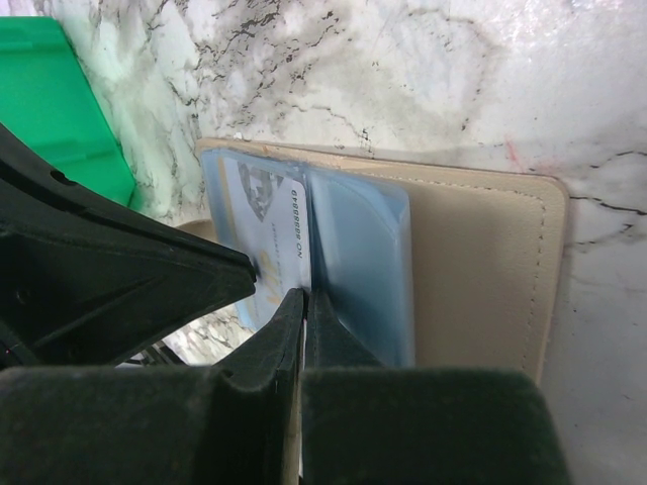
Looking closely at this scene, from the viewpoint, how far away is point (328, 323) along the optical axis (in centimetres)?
10.4

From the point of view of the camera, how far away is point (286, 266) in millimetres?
149

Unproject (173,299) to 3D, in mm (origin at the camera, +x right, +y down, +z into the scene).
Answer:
(-61, 22, 158)

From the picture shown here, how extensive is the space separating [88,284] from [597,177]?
0.508ft

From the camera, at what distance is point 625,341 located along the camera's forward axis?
7.7 centimetres

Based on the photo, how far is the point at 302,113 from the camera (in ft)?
0.41

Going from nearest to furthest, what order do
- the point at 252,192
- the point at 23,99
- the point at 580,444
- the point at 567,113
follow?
the point at 567,113
the point at 580,444
the point at 252,192
the point at 23,99

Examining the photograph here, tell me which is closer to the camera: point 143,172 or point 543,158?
point 543,158

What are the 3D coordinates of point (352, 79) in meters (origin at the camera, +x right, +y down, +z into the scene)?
(0.007, -0.044, 0.106)

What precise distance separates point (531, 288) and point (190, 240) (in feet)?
0.41

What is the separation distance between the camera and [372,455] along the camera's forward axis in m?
0.03

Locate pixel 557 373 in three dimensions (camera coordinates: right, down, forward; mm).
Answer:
(54, 30, 91)

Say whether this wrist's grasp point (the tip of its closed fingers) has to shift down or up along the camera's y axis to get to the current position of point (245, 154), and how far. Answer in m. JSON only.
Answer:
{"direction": "up", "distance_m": 0.055}

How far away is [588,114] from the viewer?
6.9 cm

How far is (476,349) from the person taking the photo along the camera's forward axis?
0.10 metres

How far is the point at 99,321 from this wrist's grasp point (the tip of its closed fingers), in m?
0.08

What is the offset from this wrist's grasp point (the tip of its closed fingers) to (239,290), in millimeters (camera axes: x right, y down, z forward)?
(-31, 0, 19)

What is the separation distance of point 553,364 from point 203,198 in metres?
0.18

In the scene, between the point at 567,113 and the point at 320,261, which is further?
the point at 320,261

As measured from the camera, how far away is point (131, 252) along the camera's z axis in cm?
14.2

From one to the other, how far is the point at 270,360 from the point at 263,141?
9.3 centimetres

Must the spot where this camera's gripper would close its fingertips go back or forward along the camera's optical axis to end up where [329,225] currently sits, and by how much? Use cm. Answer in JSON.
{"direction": "back", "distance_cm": 2.6}

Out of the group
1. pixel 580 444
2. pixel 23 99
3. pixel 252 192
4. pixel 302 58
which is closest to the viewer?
pixel 580 444

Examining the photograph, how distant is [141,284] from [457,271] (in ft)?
0.38

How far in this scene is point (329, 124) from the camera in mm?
119

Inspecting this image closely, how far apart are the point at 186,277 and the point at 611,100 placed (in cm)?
14.1

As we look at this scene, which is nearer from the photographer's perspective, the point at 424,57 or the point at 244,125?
the point at 424,57
